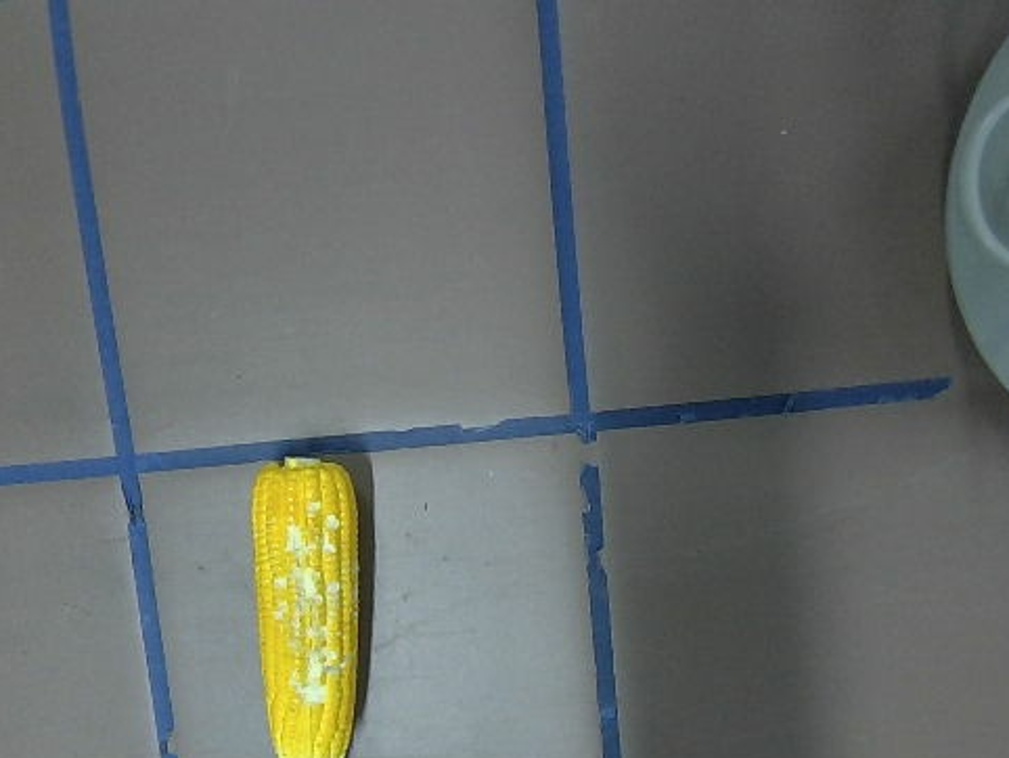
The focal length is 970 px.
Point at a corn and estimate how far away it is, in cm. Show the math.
Pixel: (302, 511)
Edges: (260, 636), (356, 636)
Apparent span = 356 - 260 = 96 px
True span ≈ 4.6 cm
Depth = focal length × true span / apparent span = 970 × 4.6 / 96 = 46.5 cm
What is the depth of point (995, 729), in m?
0.510
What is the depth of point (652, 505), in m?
0.498
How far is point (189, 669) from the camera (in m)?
0.520
